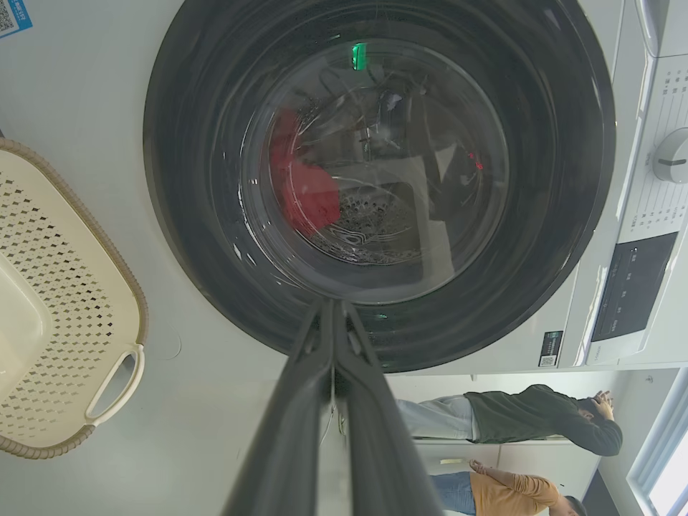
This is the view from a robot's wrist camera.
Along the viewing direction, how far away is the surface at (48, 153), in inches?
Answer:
14.5 in.
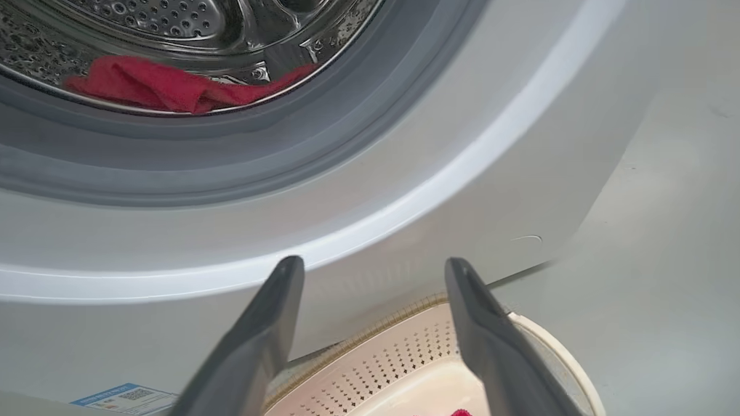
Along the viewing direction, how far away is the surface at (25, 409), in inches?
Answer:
18.2 in.
